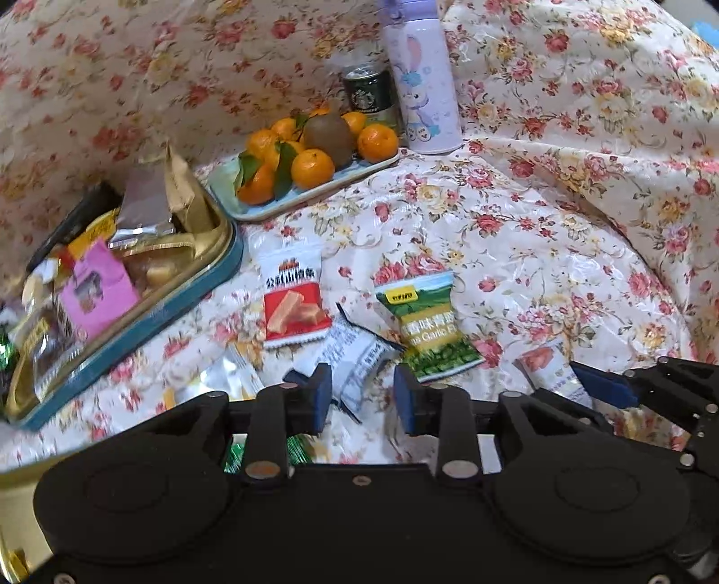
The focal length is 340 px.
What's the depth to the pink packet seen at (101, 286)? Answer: 21.1 centimetres
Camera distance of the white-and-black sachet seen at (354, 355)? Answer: 19.1 centimetres
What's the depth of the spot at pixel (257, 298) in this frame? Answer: 24.3 centimetres
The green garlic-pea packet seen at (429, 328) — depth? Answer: 19.9 centimetres
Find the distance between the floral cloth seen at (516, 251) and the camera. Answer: 25.4 centimetres
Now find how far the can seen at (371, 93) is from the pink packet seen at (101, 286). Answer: 33.7 centimetres
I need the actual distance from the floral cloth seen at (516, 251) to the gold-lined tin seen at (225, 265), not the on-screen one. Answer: 23.5 centimetres
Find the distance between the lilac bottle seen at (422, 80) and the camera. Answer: 28.8 centimetres
